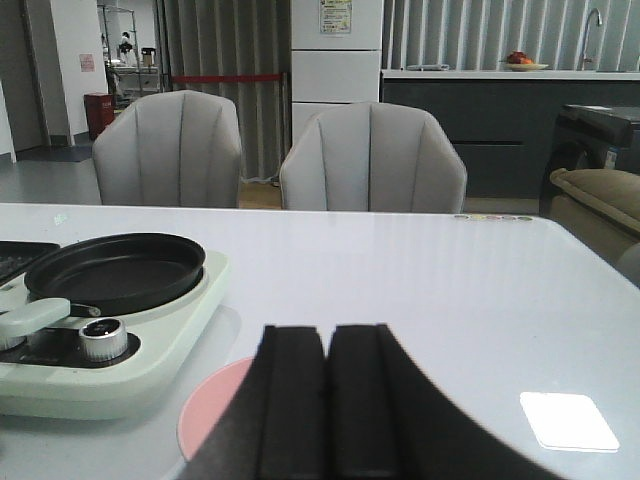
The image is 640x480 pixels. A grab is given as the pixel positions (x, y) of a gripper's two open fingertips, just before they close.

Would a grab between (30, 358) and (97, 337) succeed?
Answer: No

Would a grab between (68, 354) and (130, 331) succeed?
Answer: Yes

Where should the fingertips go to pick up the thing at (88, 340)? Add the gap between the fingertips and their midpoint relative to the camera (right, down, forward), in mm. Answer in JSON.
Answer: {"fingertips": [[64, 354], [142, 337]], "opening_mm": 55, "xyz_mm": [-163, 90, 381]}

